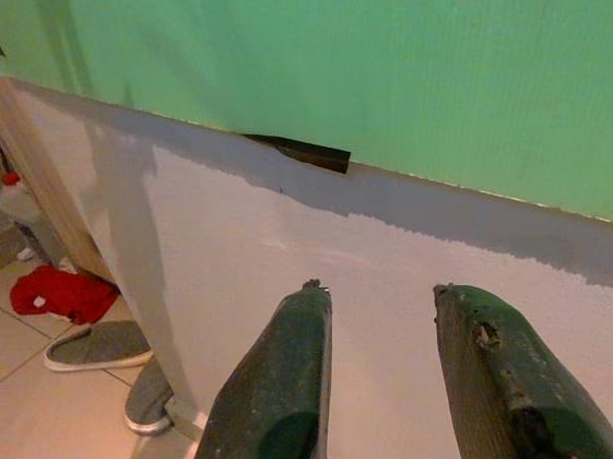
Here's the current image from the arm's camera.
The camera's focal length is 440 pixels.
**Question:** For a 0.045 metres opening, is the red cloth at pixel <79, 297> narrow enough?
**Answer:** No

